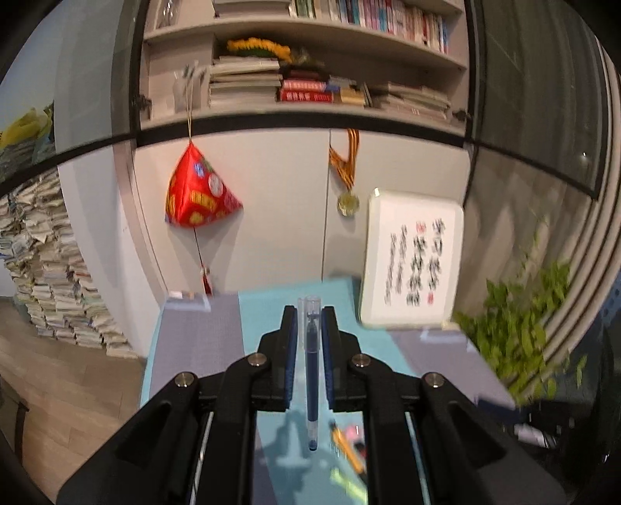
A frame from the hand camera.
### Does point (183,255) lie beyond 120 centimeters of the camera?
no

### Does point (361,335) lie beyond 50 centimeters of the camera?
no

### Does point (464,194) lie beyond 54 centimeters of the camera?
yes

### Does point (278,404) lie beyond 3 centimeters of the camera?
yes

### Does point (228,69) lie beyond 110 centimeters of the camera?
no

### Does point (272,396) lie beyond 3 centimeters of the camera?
yes

